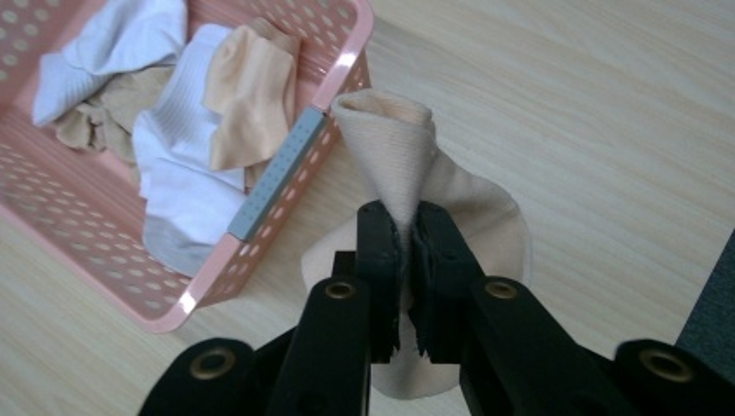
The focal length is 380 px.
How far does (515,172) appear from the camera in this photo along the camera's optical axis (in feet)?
0.85

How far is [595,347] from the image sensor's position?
0.24 metres

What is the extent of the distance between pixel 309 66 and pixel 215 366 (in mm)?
266

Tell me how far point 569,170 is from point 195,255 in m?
0.27

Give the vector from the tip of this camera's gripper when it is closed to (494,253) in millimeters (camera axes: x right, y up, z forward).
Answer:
(36, -8, 20)

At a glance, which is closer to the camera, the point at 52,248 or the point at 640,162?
the point at 52,248

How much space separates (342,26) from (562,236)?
0.20 m

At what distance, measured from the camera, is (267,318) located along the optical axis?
269 mm

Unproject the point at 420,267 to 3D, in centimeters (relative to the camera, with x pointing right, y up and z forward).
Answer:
(1.3, -1.4, 8.8)

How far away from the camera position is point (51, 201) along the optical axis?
0.822 feet

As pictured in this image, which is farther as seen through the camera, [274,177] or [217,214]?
[217,214]

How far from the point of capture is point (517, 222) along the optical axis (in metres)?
0.14

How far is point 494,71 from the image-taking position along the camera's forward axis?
0.892 ft

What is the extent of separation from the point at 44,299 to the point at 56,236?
12.2 centimetres

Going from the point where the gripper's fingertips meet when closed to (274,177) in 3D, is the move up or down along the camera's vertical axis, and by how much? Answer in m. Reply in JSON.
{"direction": "up", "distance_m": 0.024}

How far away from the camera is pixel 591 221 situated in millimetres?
249

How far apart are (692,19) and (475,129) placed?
165mm

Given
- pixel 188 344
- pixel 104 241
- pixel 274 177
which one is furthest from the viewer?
pixel 188 344

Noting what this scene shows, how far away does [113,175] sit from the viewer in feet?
0.98

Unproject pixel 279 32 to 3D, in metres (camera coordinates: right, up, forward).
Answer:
(-0.065, 0.134, 0.284)

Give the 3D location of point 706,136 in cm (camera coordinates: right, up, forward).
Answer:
(22.5, 4.8, 24.7)

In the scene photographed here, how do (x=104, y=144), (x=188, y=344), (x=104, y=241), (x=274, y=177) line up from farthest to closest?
(x=104, y=144) → (x=188, y=344) → (x=104, y=241) → (x=274, y=177)

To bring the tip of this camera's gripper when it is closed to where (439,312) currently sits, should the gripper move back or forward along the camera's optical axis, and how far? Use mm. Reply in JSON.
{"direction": "back", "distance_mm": 34}

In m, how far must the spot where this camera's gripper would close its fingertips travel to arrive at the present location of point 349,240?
0.02

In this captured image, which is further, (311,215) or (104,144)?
(104,144)

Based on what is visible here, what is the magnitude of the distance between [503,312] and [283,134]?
0.22 m

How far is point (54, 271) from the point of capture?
29.7 cm
